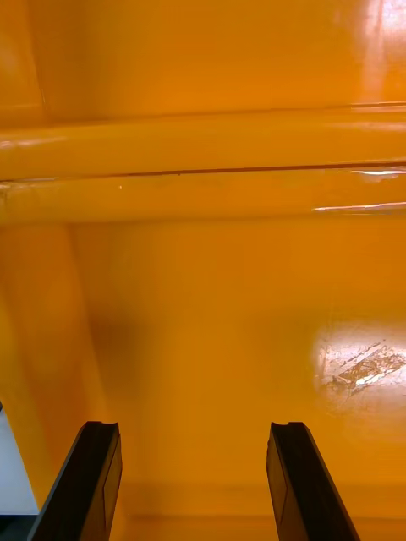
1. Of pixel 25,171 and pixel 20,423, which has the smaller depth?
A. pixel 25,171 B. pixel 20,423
A
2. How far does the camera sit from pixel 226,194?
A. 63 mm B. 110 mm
B
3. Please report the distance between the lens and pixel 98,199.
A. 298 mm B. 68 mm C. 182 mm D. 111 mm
D
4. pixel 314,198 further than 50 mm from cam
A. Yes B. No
A
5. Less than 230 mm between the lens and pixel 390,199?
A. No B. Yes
B
